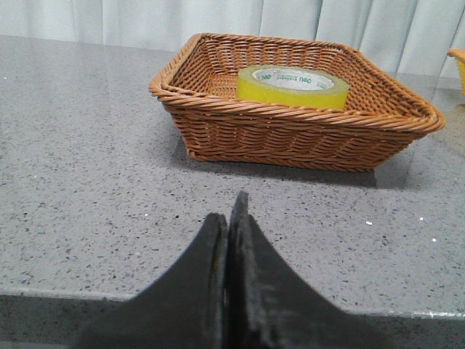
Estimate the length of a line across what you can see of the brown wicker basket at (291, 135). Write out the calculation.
Actual span ≈ 23.2 cm
Opposite edges: (151, 93), (442, 114)
Span in pixels = √((442 - 151)² + (114 - 93)²) = 292 px
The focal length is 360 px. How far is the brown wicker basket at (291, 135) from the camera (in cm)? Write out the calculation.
Depth = focal length × actual span / span in pixels = 360 × 23.2 / 292 = 28.6 cm
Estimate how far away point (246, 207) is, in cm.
12.1
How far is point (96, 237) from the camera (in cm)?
22.0
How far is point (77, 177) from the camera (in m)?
0.279
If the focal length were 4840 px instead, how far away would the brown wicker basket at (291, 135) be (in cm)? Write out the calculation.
Depth = focal length × actual span / span in pixels = 4840 × 23.2 / 292 = 384.5 cm
